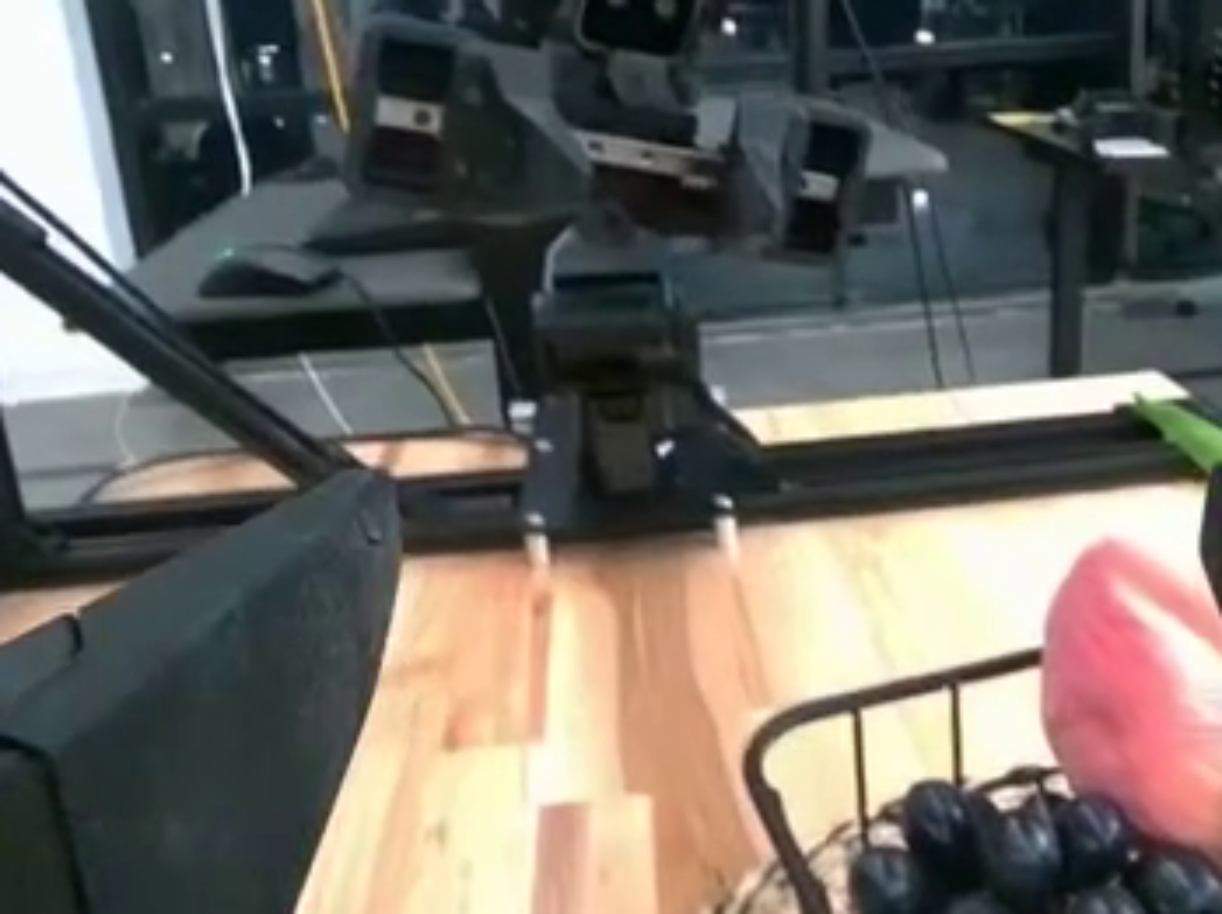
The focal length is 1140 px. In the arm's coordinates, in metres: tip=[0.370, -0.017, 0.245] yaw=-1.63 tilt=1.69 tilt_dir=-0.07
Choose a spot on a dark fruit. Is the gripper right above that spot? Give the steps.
Dark fruit: at (887, 887)
Going straight down, the gripper lands: below the image
Error right in the image ≈ 0.022 m
Error up in the image ≈ 0.101 m
Image right, in the arm's axes = (cos(yaw), sin(yaw)) = (cos(-1.63), sin(-1.63)) = (-0.059, -0.998)
Image up, in the arm's axes = (-sin(yaw), cos(yaw)) = (0.998, -0.059)
Move = error right × image right + error up × image up = 0.022 × (-0.059, -0.998) + 0.101 × (0.998, -0.059) = (0.100, -0.028) m
Goal = tip + move = (0.370, -0.017) + (0.100, -0.028) = (0.470, -0.045) m
Length of the move = √(0.100² + (-0.028)²) = 0.104 m
Lined up (within 0.02 m)? 0.104 ≥ 0.02, so no
